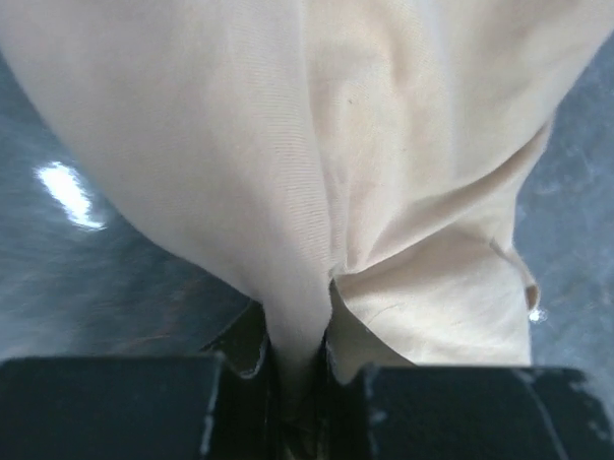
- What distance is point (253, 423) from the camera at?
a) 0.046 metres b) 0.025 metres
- a
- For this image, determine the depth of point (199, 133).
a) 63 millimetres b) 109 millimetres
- b
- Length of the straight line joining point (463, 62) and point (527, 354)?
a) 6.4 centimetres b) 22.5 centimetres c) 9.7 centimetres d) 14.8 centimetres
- d
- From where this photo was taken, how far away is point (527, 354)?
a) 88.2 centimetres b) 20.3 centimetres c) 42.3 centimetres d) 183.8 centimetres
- b
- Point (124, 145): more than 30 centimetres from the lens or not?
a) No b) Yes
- a
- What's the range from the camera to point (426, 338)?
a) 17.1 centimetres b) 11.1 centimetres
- a
